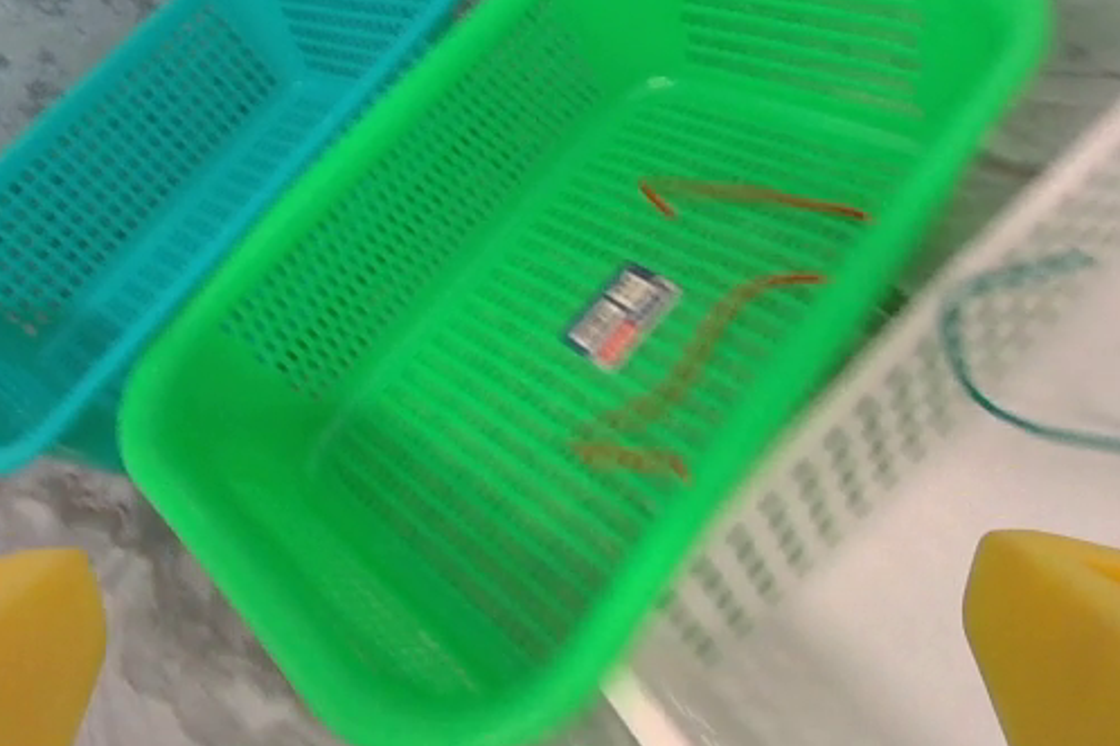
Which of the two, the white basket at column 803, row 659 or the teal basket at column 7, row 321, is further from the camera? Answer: the teal basket
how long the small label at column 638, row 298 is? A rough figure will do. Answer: approx. 52 millimeters
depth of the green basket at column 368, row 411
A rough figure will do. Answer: approx. 443 millimeters
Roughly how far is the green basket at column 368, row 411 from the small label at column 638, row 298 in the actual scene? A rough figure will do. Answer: approx. 147 millimeters
